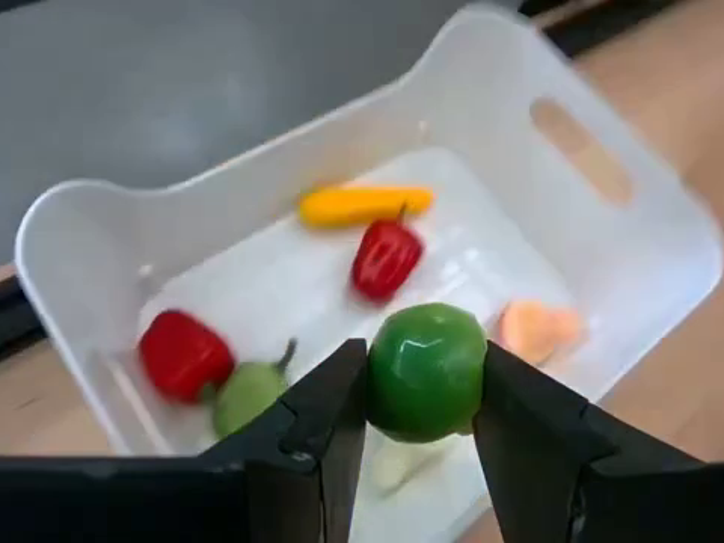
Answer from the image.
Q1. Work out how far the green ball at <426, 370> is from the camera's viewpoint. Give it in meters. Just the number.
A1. 0.092

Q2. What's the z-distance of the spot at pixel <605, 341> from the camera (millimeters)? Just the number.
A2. 194

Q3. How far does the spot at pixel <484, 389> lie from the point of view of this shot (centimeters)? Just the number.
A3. 9.2

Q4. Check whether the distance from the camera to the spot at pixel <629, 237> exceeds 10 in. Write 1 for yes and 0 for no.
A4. 0

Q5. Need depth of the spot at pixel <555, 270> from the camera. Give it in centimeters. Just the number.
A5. 24.0

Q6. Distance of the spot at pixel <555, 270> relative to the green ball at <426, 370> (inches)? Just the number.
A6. 6.7

